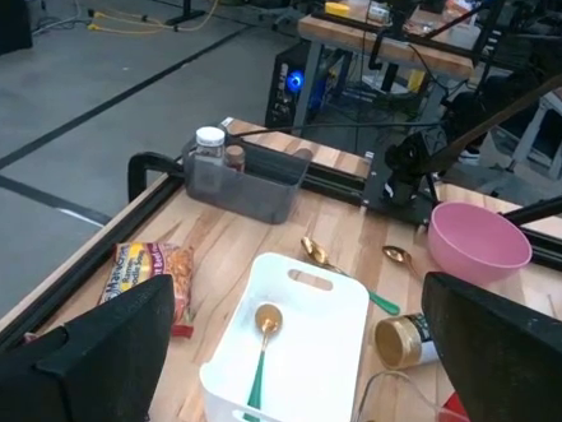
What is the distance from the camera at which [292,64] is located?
264.6 cm

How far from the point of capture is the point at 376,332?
19.94 inches

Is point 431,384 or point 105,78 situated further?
point 105,78

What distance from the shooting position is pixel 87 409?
0.06 metres

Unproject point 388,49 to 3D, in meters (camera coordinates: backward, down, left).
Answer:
(-1.827, -0.705, -0.466)

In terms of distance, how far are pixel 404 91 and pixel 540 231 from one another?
2526mm

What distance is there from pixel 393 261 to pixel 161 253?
35.8 centimetres

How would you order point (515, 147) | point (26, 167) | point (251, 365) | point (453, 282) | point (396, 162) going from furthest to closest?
point (515, 147) → point (26, 167) → point (396, 162) → point (251, 365) → point (453, 282)

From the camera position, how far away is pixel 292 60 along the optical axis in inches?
103.99

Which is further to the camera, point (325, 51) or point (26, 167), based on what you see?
point (325, 51)

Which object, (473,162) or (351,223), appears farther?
(473,162)

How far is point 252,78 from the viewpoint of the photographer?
3794 millimetres

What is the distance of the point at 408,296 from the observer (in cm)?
59.9

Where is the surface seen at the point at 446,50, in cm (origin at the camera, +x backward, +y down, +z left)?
(-186.1, -71.1, -73.4)

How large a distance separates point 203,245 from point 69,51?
12.278 feet

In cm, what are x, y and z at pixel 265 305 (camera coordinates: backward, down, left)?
(-51.9, 12.0, 2.0)

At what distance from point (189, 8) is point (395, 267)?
5.21 meters

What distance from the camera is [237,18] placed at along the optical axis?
5242 mm

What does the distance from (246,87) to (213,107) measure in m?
0.58

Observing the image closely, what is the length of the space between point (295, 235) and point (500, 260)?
319 millimetres

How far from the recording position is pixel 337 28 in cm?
191.6

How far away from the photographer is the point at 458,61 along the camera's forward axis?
5.911 feet

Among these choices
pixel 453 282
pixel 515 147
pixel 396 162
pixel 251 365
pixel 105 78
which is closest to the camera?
pixel 453 282
